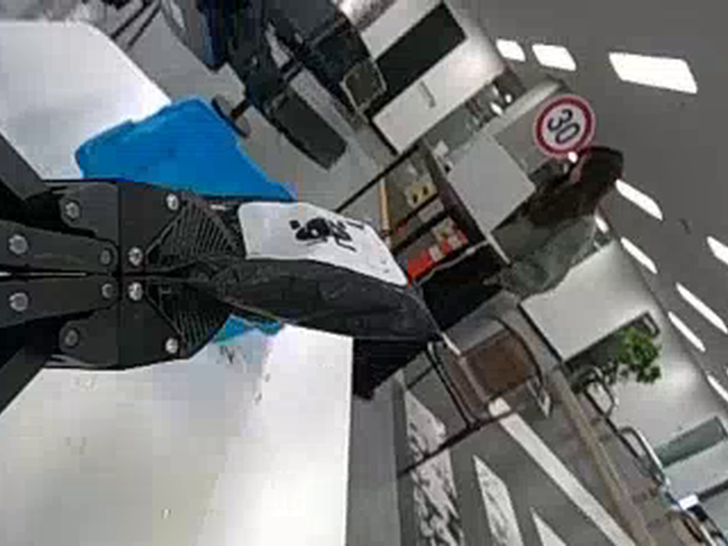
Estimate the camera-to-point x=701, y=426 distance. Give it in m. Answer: ~8.07 metres
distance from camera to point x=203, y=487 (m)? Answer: ~0.38 metres
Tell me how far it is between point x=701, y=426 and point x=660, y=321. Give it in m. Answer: ~2.00 metres
